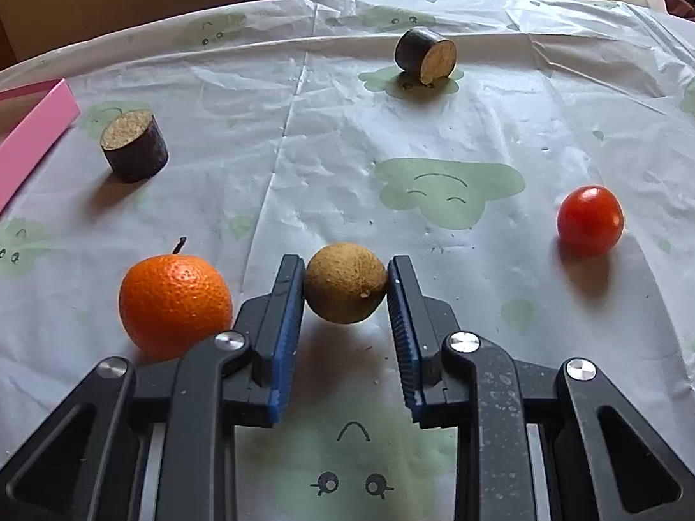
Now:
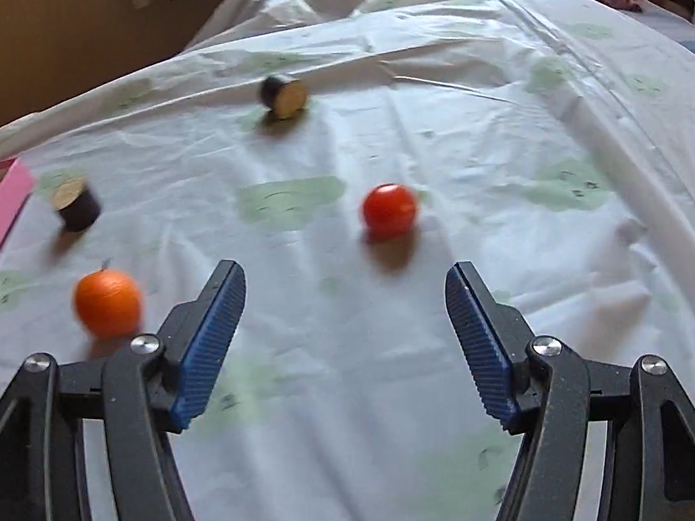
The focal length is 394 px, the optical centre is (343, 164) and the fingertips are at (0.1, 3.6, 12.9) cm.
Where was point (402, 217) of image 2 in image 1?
[613, 232]
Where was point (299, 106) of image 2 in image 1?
[445, 72]
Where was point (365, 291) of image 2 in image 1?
[570, 324]
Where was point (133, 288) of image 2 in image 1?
[224, 287]
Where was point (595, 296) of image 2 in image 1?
out of view
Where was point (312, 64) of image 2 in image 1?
[452, 30]
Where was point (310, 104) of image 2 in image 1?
[455, 73]
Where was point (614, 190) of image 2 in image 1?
out of view
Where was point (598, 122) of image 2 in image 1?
out of view
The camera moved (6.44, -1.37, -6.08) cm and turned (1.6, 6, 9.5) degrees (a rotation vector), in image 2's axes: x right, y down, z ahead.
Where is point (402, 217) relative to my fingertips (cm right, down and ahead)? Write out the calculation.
Same point in image 1: (613, 232)
Lens distortion: too large to triangulate
Depth ≈ 19.5 cm
Right of the camera = (x - centre x) × depth / focal length = (402 - 343) × 19.5 / 394 = 2.9 cm
Down from the camera = (y - centre y) × depth / focal length = (217 - 164) × 19.5 / 394 = 2.6 cm
Offset = (right, down, depth) - fingertips = (2.9, 2.6, 19.5) - (0.1, 3.6, 12.9) = (2.8, -1.0, 6.6) cm
If I closed now, would that point be between the fingertips? no
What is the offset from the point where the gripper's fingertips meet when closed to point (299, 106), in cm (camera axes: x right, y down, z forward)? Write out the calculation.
Same point in image 1: (445, 72)
Lens distortion: small
Without the rotation = (445, 72) rotated by (-1.6, -6, -9.5) degrees = (387, 73)
Disparity in x = 387 - 299 = 88 px
Pixels from centre = 387 - 343 = 44 px
Depth = (focal length × move right - pixels from centre × move ahead) / disparity = (394 × 6.44 - 44 × (-6.08)) / 88 = (2537.36 - (-267.52)) / 88 = 2804.88 / 88 = 31.9 cm
Right of the camera = (x - centre x) × depth / focal length = (299 - 343) × 31.9 / 394 = -3.6 cm
Down from the camera = (y - centre y) × depth / focal length = (106 - 164) × 31.9 / 394 = -4.7 cm
Offset = (right, down, depth) - fingertips = (-3.6, -4.7, 31.9) - (0.1, 3.6, 12.9) = (-3.7, -8.3, 19.0) cm
If I closed now, would that point be between the fingertips? no
